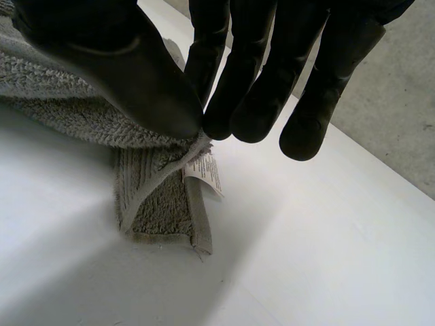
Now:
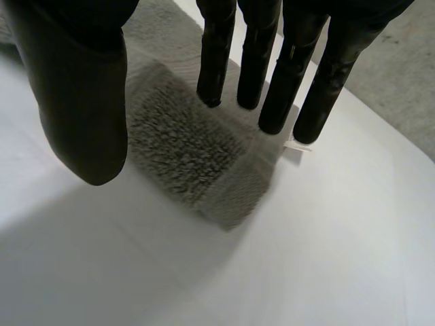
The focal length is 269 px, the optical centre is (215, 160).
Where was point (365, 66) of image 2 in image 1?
[408, 149]
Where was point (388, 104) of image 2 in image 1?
[434, 184]
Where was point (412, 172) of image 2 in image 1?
out of view
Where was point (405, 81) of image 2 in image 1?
out of view
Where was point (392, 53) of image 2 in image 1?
[434, 140]
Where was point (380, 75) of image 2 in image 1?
[423, 158]
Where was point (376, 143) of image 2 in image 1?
[430, 225]
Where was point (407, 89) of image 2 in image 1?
out of view
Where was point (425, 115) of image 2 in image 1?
out of view
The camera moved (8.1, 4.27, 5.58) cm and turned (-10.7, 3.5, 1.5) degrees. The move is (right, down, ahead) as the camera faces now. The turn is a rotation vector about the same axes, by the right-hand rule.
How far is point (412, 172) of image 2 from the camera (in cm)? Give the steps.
Match in image 1: out of view, so can't triangulate
Estimated depth: about 44.9 cm
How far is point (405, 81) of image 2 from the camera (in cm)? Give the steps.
Match in image 1: out of view, so can't triangulate
Estimated depth: about 49.2 cm
